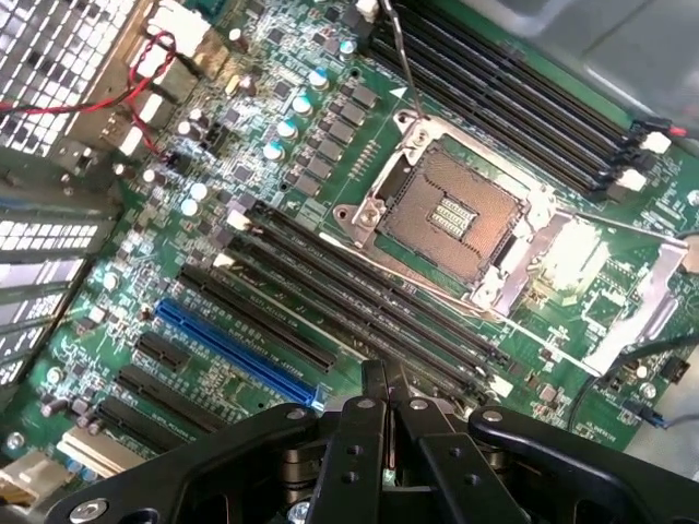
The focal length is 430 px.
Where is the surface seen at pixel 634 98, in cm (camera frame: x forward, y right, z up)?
(20.3, 13.7, 8.1)

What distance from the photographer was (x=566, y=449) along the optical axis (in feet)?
0.30

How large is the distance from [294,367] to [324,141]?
0.12 m

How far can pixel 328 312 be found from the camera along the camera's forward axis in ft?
0.71

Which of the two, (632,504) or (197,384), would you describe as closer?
(632,504)

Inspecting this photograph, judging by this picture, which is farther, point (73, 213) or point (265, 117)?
point (265, 117)

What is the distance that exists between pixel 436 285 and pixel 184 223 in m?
0.13

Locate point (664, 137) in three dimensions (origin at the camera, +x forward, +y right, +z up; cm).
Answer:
(19.5, 14.5, 6.0)

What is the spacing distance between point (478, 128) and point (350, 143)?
0.212 ft

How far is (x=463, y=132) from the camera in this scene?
0.702 ft

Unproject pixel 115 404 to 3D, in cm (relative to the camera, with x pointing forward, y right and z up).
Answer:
(21.8, -12.0, -7.1)

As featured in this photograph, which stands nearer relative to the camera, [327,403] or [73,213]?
[73,213]

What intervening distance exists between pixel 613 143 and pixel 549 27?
0.06 metres

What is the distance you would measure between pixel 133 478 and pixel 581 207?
218 mm

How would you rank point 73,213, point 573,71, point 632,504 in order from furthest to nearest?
point 573,71 > point 73,213 > point 632,504

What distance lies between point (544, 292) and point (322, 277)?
0.369 ft

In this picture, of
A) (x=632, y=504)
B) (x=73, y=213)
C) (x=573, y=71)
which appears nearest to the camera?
(x=632, y=504)

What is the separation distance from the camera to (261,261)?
0.701ft

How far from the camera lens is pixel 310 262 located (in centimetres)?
21.3

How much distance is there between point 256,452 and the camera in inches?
3.76

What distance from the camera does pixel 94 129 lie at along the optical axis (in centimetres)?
19.3

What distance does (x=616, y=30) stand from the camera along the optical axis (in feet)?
0.57

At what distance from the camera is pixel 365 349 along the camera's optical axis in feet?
0.72
